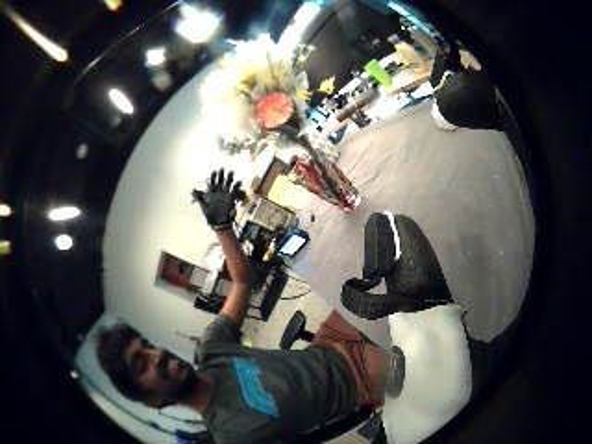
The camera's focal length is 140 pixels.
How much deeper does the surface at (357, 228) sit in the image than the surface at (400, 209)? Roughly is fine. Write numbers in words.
One hundred ten millimetres.
